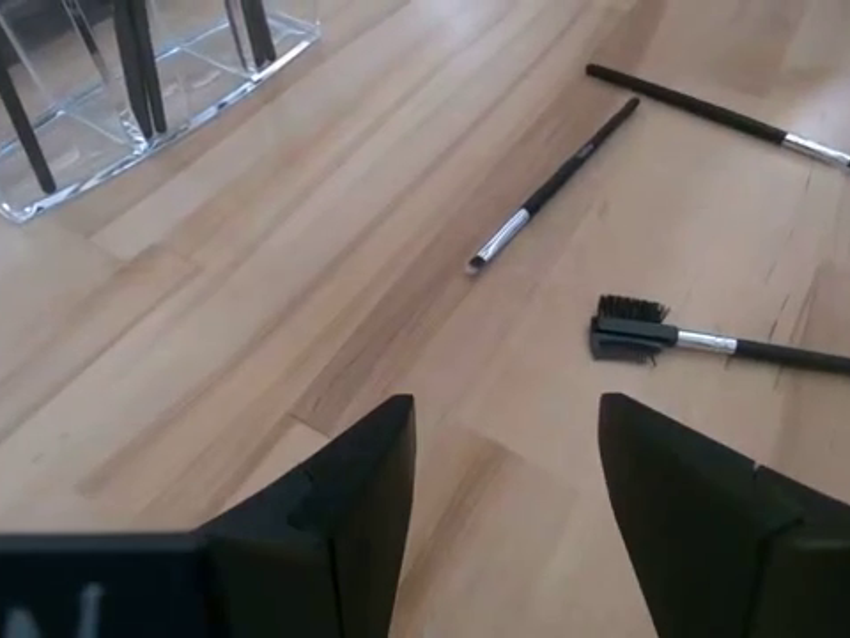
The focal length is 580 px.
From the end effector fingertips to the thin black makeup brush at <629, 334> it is 4.2 in.
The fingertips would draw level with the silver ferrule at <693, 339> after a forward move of 3.6 in.
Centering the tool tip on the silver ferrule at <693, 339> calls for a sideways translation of 2.8 in right.
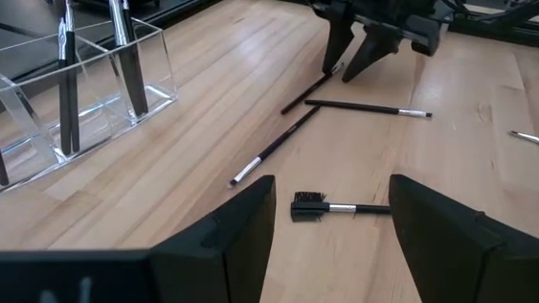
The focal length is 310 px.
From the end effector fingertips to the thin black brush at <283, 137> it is 7.8 in.
